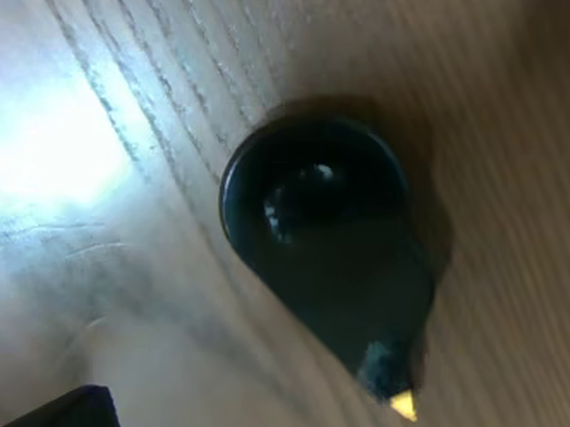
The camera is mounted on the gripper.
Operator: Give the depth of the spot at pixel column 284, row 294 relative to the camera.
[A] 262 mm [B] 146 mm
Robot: B
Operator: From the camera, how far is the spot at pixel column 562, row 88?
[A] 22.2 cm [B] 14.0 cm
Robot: B
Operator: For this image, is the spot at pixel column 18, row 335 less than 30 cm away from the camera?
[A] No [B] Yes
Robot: B
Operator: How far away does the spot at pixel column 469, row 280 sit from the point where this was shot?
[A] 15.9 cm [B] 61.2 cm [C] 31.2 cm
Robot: A
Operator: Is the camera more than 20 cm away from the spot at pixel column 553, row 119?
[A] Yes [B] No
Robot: B
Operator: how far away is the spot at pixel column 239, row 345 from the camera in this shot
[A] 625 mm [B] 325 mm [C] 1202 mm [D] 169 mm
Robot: D
